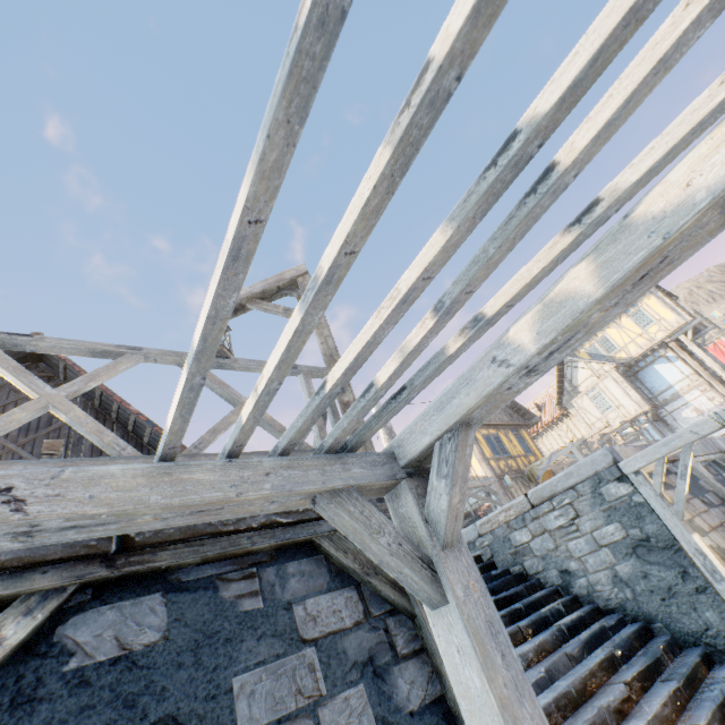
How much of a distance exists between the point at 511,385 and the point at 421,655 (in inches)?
74.6

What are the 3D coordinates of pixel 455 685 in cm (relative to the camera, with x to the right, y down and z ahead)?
(46, 160, 180)

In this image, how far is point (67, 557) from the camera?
180cm

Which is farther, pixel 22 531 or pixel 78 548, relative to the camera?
pixel 78 548

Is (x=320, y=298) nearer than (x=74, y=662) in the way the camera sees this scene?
Yes

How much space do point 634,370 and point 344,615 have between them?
2760 cm

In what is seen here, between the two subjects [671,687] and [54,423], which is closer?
[671,687]

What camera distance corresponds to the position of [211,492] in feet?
5.29

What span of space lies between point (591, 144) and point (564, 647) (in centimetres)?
597

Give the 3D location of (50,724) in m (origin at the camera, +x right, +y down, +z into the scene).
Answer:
(-1.29, 1.49, 1.50)

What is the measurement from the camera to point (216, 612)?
6.73ft

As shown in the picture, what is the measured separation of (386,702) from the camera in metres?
2.07

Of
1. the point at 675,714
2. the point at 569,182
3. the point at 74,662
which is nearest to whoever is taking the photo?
the point at 569,182

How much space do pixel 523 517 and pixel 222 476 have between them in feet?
22.0

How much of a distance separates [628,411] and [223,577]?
88.3ft

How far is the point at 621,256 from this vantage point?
4.59ft

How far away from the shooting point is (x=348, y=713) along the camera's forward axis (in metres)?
1.95

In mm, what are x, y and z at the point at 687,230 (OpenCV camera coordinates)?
(1148, -467, 1282)

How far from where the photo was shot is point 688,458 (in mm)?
4992

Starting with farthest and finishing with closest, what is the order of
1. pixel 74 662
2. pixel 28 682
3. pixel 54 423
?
pixel 54 423 → pixel 74 662 → pixel 28 682

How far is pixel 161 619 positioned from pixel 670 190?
9.82 feet

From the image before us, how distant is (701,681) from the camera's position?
424 cm

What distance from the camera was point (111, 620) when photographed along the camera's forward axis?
1.83 metres
